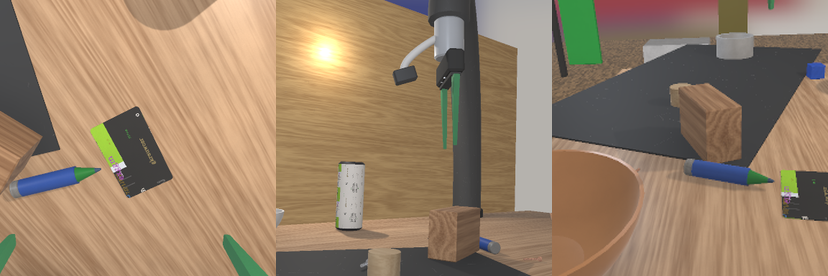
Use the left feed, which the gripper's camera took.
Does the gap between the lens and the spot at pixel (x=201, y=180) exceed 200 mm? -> yes
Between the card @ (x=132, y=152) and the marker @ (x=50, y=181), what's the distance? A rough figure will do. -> Roughly 87 mm in a straight line.
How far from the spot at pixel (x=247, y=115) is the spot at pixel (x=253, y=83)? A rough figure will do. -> It comes to 30 mm.
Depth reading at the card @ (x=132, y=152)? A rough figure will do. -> Maybe 294 mm.
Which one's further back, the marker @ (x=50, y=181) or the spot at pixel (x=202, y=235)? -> I think the spot at pixel (x=202, y=235).
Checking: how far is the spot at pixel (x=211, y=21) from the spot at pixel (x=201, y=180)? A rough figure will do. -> Roughly 154 mm.
